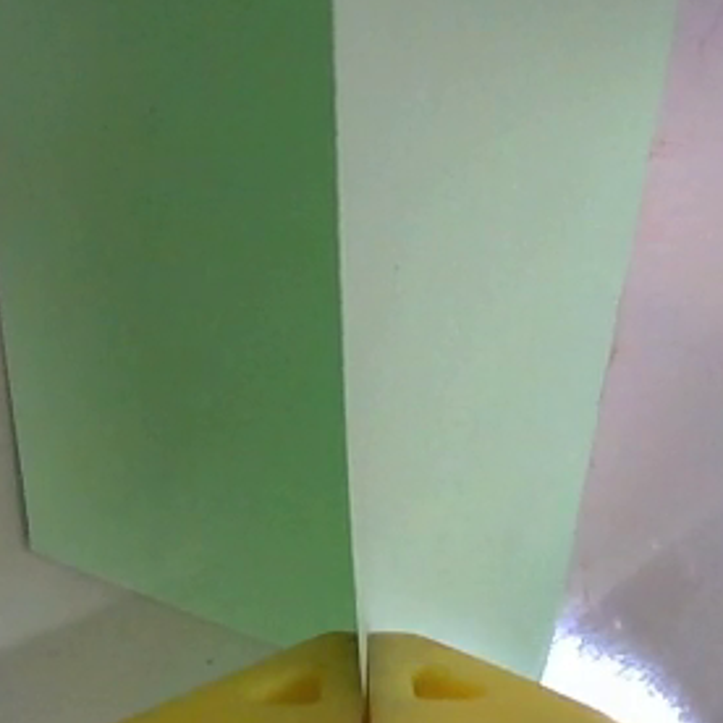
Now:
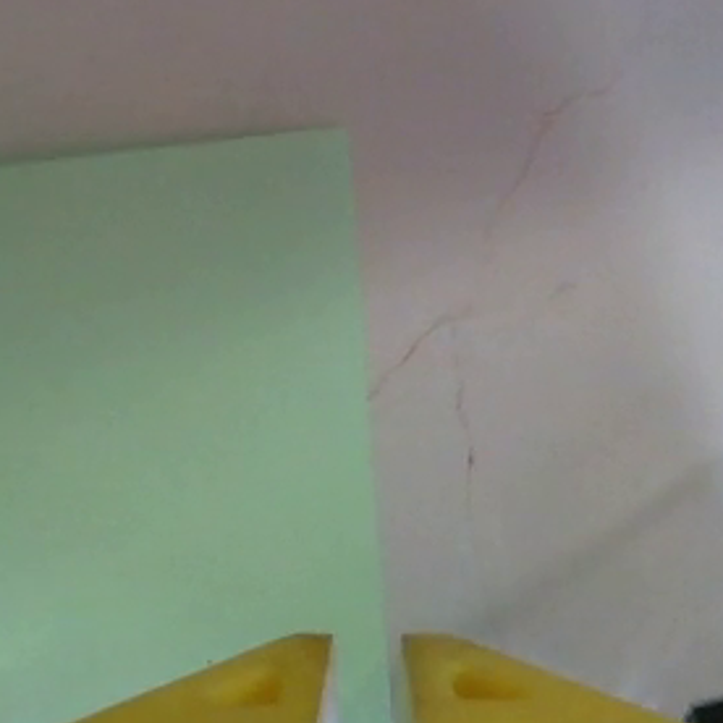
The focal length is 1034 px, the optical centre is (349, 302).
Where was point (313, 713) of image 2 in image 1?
on the gripper
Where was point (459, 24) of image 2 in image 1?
out of view
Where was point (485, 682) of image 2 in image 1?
on the gripper
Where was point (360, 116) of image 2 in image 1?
out of view
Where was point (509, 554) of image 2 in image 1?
[617, 467]
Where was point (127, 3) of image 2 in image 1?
out of view
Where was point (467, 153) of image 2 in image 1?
out of view
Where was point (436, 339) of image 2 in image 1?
[619, 176]
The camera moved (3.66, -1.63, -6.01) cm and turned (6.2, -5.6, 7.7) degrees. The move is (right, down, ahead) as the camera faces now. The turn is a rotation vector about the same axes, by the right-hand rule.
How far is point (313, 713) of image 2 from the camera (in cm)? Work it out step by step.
Match in image 1: it moves with the camera, so can't triangulate
Estimated depth ≈ 7.5 cm
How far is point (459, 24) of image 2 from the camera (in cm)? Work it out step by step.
Match in image 1: out of view, so can't triangulate
Estimated depth ≈ 20.1 cm
